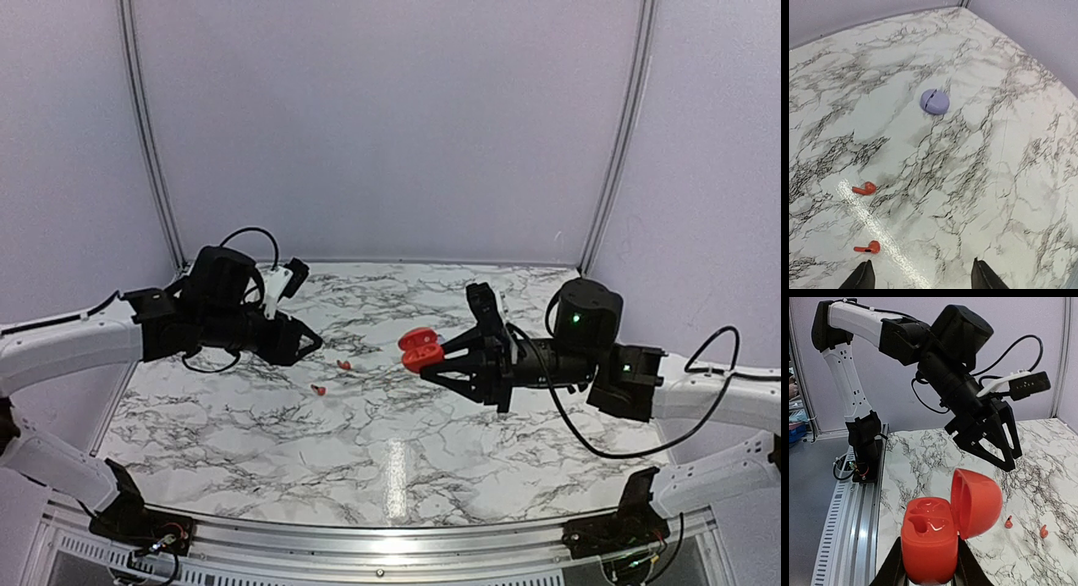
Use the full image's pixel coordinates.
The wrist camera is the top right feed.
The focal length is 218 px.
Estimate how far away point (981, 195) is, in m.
0.319
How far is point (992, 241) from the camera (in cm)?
28.9
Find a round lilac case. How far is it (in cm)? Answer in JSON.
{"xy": [934, 101], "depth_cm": 36.0}
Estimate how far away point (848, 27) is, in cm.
46.1
